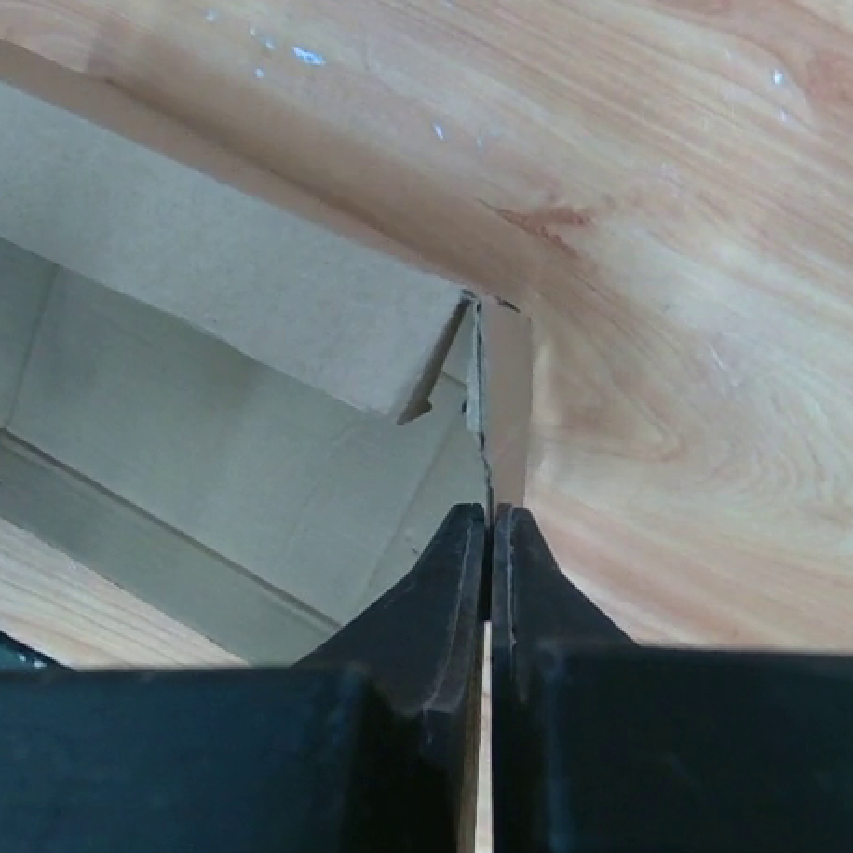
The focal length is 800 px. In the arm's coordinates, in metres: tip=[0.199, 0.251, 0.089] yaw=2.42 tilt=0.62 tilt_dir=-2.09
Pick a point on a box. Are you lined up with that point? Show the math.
Box: pixel (248, 401)
Spot straight below the gripper: (507, 421)
Gap right in the image ≈ -0.076 m
Gap up in the image ≈ 0.004 m
Image right, in the arm's axes = (cos(yaw), sin(yaw)) = (cos(2.42), sin(2.42)) = (-0.751, 0.661)
Image up, in the arm's axes = (-sin(yaw), cos(yaw)) = (-0.661, -0.751)
Move = gap right * image right + gap up * image up = -0.076 * (-0.751, 0.661) + 0.004 * (-0.661, -0.751) = (0.054, -0.053) m
New position = tip + move = (0.199, 0.251) + (0.054, -0.053) = (0.253, 0.198) m
Distance to move = sqrt(0.054^2 + (-0.053)^2) = 0.076 m
Lined up (within 0.02 m)? 0.076 >= 0.02, so no
